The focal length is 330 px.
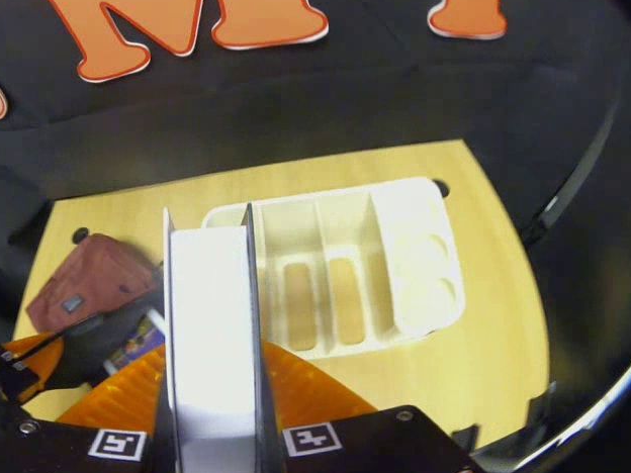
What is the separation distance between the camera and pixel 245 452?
0.093 m

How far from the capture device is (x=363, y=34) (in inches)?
14.92

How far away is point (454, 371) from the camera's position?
0.489 meters

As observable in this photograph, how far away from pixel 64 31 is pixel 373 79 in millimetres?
464

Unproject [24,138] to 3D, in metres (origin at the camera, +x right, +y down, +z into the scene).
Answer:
(-0.514, -0.203, 0.393)

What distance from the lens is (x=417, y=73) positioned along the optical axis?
1.542 ft

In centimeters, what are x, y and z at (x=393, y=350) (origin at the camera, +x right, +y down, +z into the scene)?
(14.5, 21.1, 51.2)

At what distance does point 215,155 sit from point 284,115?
0.556 ft

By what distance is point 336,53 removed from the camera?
1.328 feet

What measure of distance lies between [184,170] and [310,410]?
0.637 m

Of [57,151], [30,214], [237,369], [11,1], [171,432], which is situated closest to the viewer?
[171,432]

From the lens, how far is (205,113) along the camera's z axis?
47.8 cm

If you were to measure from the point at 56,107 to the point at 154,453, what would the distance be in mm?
563

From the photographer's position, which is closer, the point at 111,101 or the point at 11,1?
the point at 11,1

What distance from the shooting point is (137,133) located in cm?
48.1

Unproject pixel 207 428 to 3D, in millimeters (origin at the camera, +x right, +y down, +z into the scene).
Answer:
(-30, 78, 93)

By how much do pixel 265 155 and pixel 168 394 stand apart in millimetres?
596

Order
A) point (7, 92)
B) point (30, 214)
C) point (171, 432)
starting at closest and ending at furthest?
point (171, 432) < point (7, 92) < point (30, 214)

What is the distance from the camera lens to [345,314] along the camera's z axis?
1.783 ft

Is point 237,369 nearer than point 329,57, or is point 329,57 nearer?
point 237,369

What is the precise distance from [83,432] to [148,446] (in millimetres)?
18

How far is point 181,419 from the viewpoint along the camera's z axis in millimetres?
90

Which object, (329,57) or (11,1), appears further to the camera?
(329,57)
